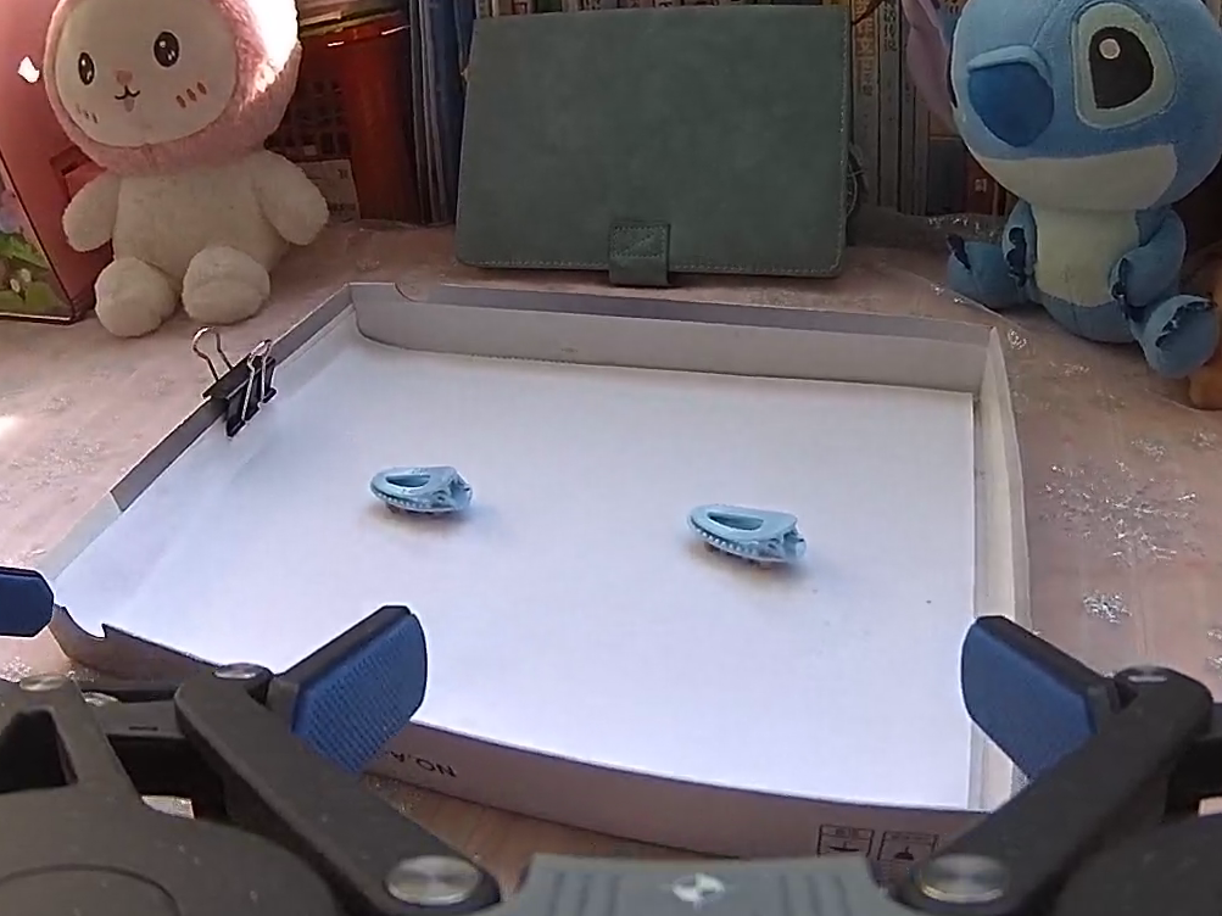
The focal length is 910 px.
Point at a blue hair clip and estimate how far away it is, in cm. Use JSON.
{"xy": [749, 535], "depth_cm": 28.0}
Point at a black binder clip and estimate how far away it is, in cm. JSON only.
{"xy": [241, 386], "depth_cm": 33.6}
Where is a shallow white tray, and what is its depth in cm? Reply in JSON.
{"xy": [635, 682], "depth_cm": 24.8}
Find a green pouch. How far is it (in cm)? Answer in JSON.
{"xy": [628, 144], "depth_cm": 46.8}
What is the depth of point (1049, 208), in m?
0.392
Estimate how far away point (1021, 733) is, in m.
0.107
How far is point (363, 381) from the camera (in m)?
0.389
